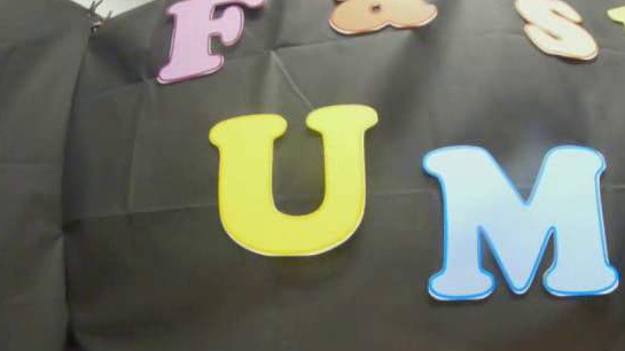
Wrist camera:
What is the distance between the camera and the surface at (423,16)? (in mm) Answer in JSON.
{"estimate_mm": 904}
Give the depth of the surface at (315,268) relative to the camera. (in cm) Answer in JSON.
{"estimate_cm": 69.4}
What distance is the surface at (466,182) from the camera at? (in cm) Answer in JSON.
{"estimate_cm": 68.4}
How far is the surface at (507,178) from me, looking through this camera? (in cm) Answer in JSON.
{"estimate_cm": 67.0}
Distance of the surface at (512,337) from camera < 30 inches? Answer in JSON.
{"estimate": true}
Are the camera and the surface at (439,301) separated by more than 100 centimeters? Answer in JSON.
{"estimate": false}
